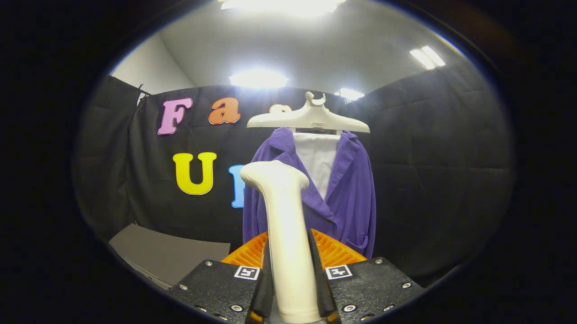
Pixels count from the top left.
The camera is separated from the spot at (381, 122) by 30.2 in.
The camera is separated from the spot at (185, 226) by 27.6 in.
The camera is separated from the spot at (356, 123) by 16.5 in.
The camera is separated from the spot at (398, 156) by 25.2 in.
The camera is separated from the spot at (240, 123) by 34.5 in.
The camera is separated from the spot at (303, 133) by 14.7 in.
